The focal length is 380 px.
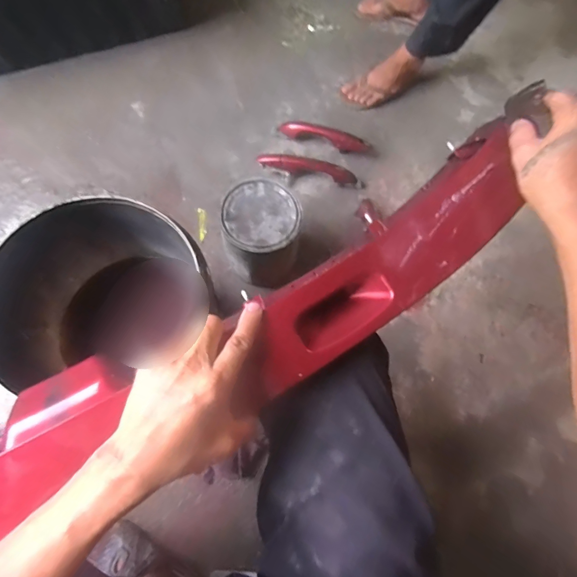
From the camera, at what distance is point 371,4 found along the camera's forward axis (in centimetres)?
120.6

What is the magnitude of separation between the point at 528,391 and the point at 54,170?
123.4cm

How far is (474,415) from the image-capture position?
0.769 m

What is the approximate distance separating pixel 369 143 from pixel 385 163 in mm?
73

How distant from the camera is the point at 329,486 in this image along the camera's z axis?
1.244 ft

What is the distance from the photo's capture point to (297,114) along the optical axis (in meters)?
1.063

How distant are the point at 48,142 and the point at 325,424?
1040mm

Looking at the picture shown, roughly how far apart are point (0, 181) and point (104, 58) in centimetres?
47.5

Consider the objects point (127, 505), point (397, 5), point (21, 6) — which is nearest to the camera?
point (127, 505)

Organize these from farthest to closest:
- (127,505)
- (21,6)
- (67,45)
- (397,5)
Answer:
(397,5), (67,45), (21,6), (127,505)

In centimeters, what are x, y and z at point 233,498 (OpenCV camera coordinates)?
(-10.7, 40.7, 72.9)

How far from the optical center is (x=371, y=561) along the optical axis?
0.371 meters

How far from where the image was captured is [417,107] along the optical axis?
1.092 meters

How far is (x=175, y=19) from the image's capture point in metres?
1.132

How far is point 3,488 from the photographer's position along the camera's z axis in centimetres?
31.6

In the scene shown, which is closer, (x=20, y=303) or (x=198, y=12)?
(x=20, y=303)

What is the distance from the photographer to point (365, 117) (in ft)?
3.456

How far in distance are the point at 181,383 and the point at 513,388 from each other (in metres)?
0.766

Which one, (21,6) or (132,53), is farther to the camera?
(132,53)

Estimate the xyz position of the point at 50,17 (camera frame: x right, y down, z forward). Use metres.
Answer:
(-0.640, -0.730, 1.013)

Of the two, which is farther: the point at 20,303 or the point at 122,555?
the point at 122,555

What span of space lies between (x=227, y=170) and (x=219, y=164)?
0.029 m

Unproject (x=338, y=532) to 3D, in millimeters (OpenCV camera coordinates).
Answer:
(51, 246, 379)
